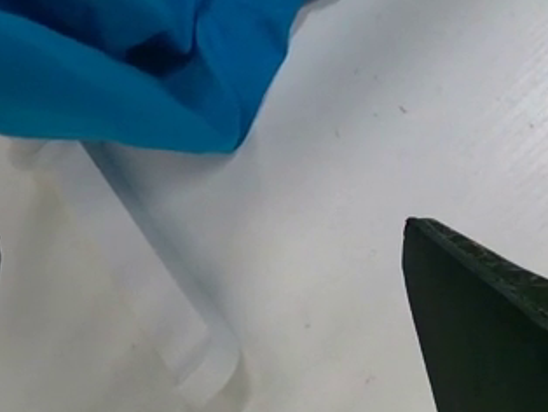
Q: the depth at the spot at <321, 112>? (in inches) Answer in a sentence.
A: The range from the camera to the spot at <321, 112> is 12.6 inches.
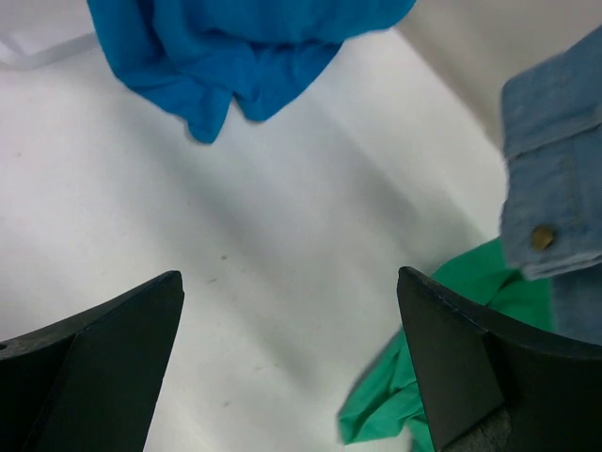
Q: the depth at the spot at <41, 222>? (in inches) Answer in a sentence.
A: The range from the camera to the spot at <41, 222> is 13.5 inches.
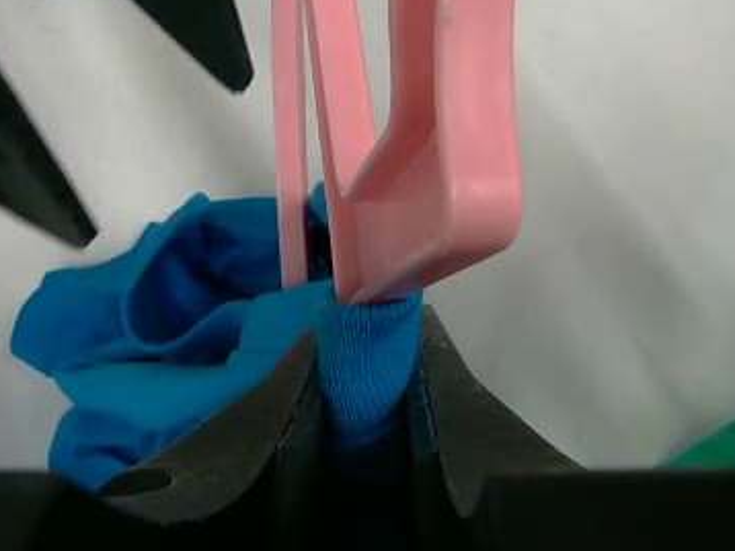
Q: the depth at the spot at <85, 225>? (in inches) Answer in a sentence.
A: The range from the camera to the spot at <85, 225> is 9.7 inches.
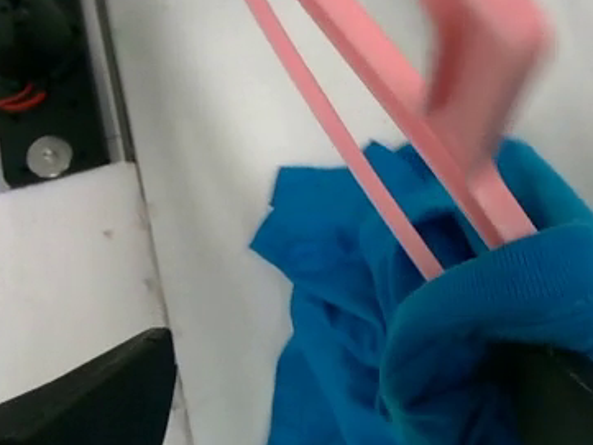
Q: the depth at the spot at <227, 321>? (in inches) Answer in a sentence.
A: The range from the camera to the spot at <227, 321> is 16.3 inches.
